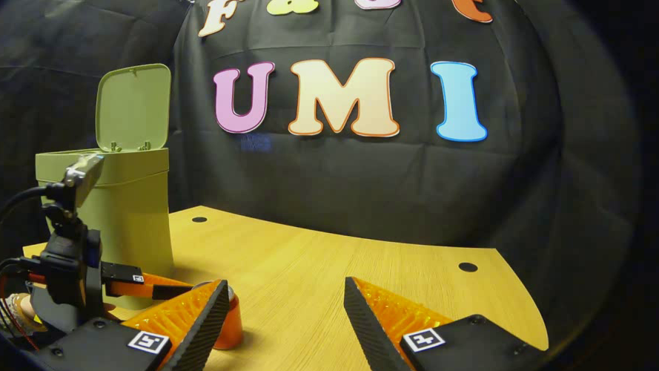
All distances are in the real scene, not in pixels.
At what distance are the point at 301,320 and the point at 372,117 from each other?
0.612 meters

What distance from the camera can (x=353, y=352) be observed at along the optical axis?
256 mm

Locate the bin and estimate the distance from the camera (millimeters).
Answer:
(129, 201), 230 millimeters

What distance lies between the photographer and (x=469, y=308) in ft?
1.139

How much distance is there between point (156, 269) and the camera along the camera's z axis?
1.005 ft

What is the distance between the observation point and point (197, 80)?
2.815 ft

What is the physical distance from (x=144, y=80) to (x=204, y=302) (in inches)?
17.34

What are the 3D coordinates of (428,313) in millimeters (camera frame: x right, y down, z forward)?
(53, 69, 98)

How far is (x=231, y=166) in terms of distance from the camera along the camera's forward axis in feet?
2.766

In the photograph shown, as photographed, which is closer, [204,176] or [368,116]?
[368,116]

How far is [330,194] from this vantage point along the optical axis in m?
0.747

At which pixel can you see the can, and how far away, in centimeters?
(230, 323), 22.9 centimeters

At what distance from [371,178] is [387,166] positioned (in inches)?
2.45

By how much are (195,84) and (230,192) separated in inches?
22.80

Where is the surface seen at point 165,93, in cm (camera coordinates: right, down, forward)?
(-27.8, -19.2, 32.9)

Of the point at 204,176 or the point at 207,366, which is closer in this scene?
the point at 207,366

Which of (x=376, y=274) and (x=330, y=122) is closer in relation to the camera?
(x=376, y=274)

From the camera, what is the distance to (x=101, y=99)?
11.35 inches

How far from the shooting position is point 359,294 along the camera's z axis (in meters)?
0.124
